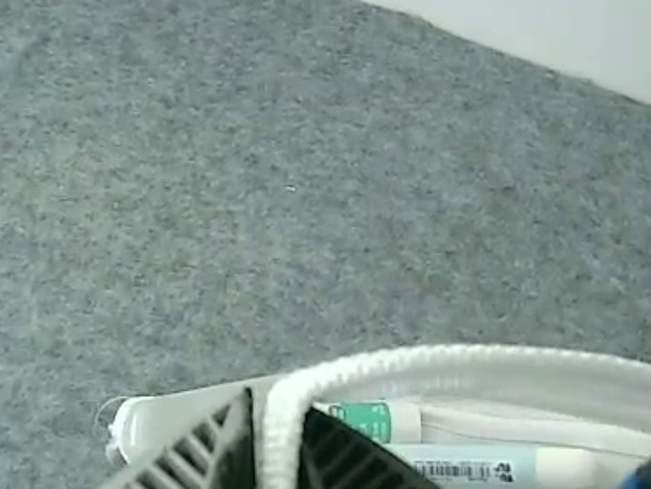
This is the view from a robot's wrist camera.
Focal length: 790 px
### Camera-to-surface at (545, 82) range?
41.7 cm

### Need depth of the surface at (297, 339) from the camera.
32.1 cm

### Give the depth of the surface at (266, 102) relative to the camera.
38.9 cm

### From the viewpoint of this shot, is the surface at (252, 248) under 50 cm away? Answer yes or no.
yes

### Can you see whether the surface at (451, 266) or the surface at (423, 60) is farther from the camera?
the surface at (423, 60)

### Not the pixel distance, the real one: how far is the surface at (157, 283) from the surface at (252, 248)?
4.3 cm

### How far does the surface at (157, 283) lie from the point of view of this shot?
33.1 cm

